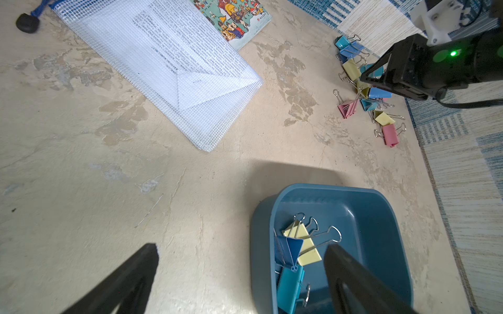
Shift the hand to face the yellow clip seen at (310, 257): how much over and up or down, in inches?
3.5 to the right, then 5.5 down

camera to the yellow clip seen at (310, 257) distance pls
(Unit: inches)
9.4

